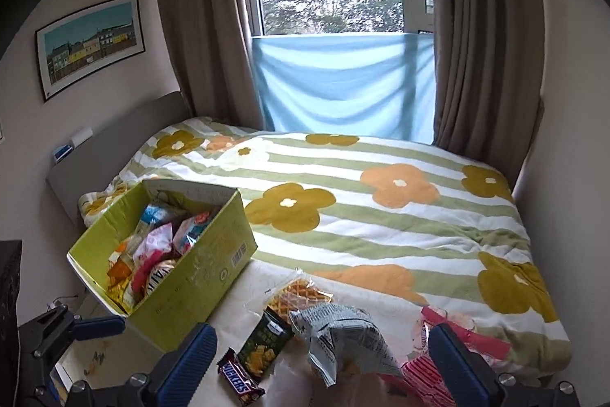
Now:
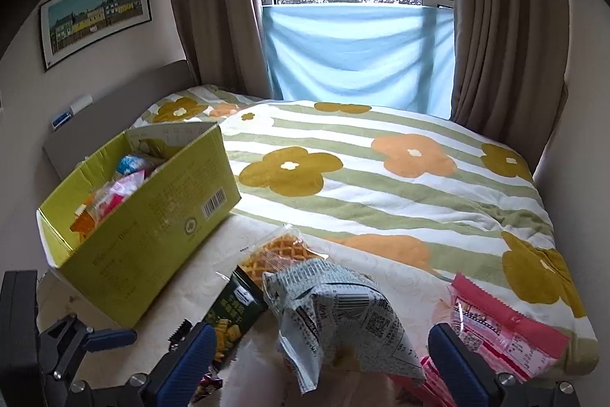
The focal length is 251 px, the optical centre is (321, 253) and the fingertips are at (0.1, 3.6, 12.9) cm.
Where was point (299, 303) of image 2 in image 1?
[320, 333]
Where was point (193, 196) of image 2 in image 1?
[225, 252]
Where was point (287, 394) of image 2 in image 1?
[314, 392]
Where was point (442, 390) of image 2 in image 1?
[416, 383]
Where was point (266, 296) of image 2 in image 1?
[294, 328]
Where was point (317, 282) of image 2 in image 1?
[331, 320]
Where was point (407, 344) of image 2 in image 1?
[390, 354]
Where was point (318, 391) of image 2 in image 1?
[336, 387]
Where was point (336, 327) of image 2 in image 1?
[344, 346]
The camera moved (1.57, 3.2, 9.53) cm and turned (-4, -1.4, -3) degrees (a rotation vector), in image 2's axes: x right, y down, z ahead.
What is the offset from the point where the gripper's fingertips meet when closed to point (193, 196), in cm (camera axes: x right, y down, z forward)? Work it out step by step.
In image 1: (225, 252)
Lens distortion: too large to triangulate
Depth: about 25.6 cm
Right of the camera: about -14.7 cm
Down from the camera: about -6.6 cm
Offset = (right, down, depth) - fingertips = (-14.7, -6.6, 25.6) - (0.1, 3.6, 12.9) = (-14.8, -10.2, 12.7) cm
Between the fingers? no
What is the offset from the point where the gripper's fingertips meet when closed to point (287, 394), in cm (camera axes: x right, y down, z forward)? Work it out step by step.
In image 1: (314, 392)
Lens distortion: too large to triangulate
Depth: about 16.5 cm
Right of the camera: about -2.5 cm
Down from the camera: about 10.5 cm
Offset = (right, down, depth) - fingertips = (-2.5, 10.5, 16.5) - (0.1, 3.6, 12.9) = (-2.6, 6.9, 3.6) cm
Between the fingers? no
